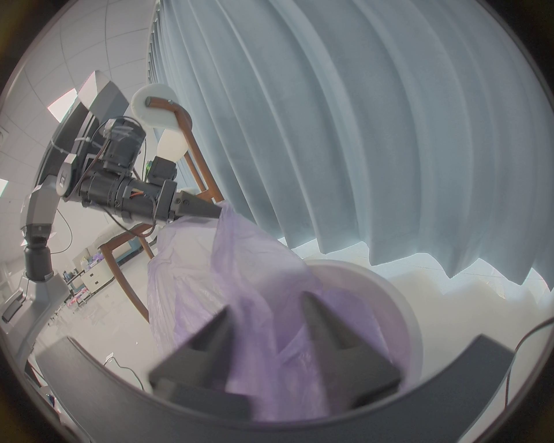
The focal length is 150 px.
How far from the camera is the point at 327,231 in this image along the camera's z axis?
48.0 cm

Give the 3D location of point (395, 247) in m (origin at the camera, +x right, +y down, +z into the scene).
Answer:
(0.321, 0.070, 0.336)

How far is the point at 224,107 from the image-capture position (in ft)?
1.783

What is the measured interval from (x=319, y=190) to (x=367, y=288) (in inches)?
13.05

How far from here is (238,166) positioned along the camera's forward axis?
2.152ft

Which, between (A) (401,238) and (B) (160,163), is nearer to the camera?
(B) (160,163)

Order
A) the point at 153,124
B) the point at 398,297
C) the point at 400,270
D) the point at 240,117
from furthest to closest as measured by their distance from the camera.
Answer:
the point at 240,117
the point at 400,270
the point at 153,124
the point at 398,297

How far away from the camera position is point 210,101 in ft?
1.784

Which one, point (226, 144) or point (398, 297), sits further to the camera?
point (226, 144)

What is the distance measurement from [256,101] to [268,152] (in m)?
0.190

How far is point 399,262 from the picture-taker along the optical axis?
1.165ft

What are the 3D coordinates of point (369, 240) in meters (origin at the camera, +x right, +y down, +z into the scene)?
(0.251, 0.053, 0.363)

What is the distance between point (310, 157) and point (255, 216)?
442 mm

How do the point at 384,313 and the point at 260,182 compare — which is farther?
the point at 260,182

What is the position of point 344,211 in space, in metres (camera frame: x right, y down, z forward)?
(0.215, -0.030, 0.448)

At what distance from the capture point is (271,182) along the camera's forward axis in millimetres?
552

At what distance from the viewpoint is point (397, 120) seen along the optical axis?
0.216 m

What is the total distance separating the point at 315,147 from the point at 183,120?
404mm

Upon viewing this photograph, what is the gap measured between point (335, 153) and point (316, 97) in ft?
0.541

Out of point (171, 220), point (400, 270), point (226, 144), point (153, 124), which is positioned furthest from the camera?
point (226, 144)

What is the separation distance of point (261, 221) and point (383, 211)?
567mm

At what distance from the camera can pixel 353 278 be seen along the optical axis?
0.543 feet

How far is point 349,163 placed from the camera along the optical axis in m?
0.387
